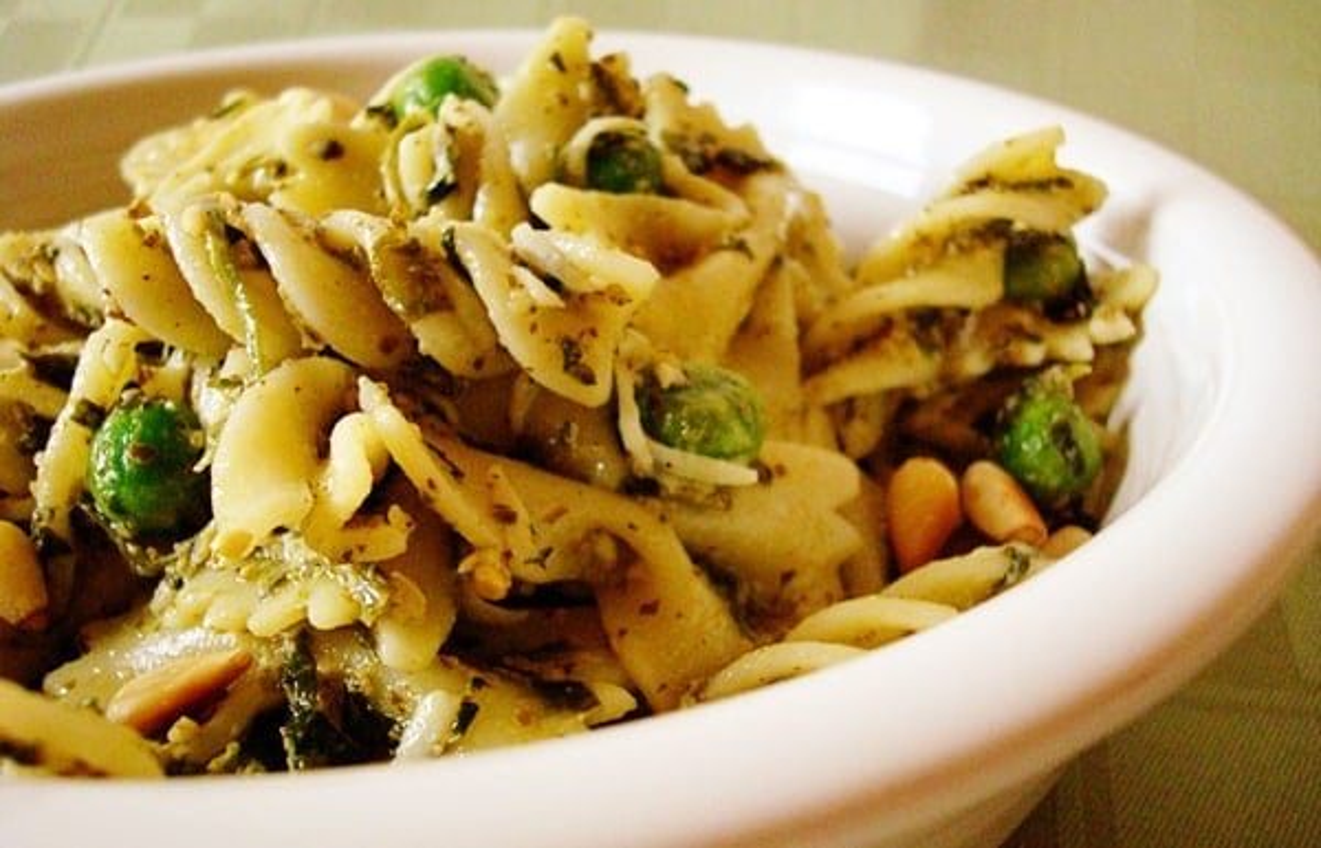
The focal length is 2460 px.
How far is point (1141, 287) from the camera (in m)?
0.205
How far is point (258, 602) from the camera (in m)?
0.168
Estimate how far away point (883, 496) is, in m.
0.207
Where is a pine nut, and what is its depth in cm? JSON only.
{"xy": [175, 688], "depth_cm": 16.7}
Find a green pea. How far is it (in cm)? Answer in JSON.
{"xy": [148, 470], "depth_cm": 17.3}
